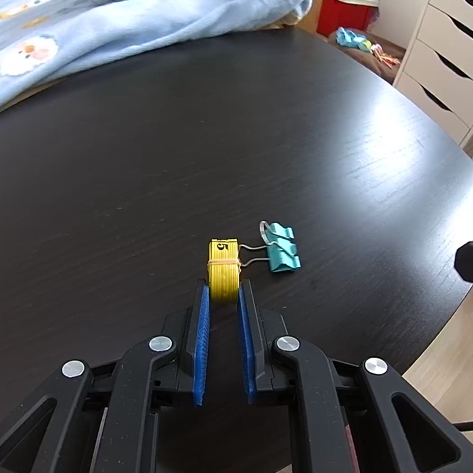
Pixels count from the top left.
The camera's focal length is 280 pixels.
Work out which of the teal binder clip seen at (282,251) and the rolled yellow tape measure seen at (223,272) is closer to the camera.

rolled yellow tape measure

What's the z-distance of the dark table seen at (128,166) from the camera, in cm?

19

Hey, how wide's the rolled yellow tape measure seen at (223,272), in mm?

14

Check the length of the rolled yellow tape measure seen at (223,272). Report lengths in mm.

27

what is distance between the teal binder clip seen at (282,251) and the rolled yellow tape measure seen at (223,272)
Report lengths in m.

0.05

